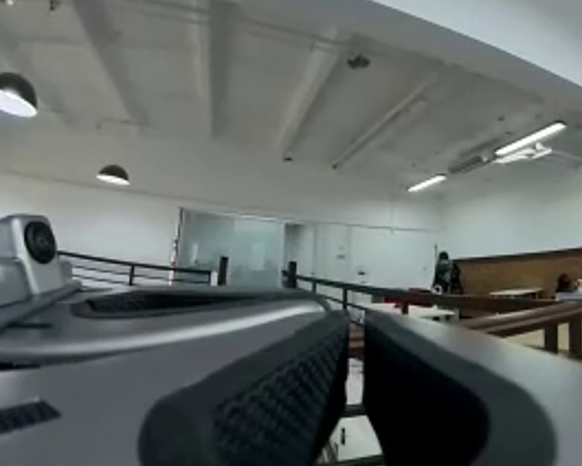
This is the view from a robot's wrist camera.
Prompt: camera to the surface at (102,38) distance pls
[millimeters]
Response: 3640 millimeters

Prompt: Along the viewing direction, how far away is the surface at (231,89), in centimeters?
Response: 464.4 centimeters

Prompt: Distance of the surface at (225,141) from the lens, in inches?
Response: 271.4 inches

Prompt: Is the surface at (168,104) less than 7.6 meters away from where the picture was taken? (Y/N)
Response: Y

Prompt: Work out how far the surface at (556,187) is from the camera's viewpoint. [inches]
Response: 176.1 inches

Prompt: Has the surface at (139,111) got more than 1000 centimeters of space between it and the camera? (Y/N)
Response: N

